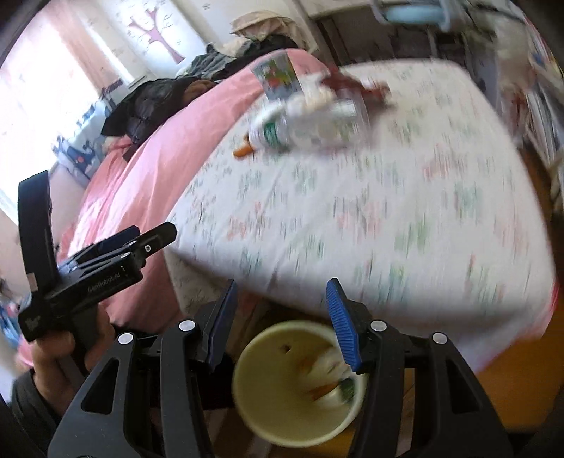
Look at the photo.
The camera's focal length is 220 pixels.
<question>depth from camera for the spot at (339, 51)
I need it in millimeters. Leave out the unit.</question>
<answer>1039</answer>
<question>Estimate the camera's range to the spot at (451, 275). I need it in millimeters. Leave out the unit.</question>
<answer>113</answer>
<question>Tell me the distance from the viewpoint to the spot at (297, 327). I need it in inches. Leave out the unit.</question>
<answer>12.8</answer>
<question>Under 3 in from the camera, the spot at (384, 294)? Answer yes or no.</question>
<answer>no</answer>
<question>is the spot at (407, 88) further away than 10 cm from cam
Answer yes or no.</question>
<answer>yes</answer>
